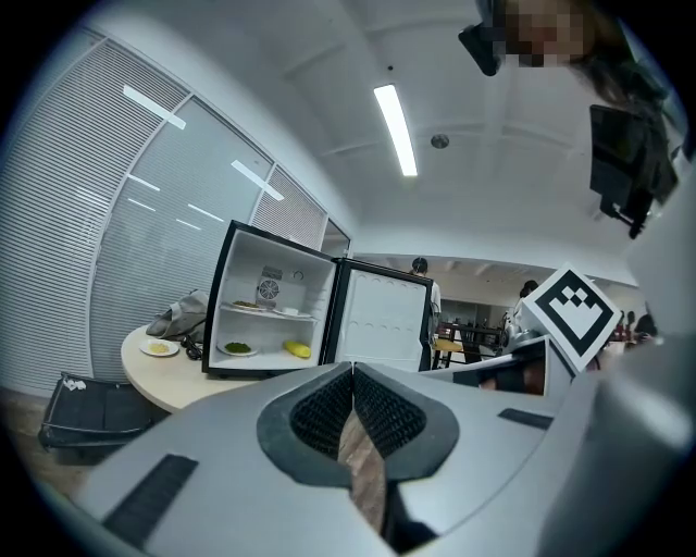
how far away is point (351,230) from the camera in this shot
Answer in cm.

315.2cm.

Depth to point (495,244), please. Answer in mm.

2028mm.

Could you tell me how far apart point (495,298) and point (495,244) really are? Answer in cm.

173.4cm.

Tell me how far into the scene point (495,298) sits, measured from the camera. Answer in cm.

299.9cm.

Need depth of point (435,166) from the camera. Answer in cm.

200.4cm.

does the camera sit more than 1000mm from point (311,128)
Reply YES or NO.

YES.

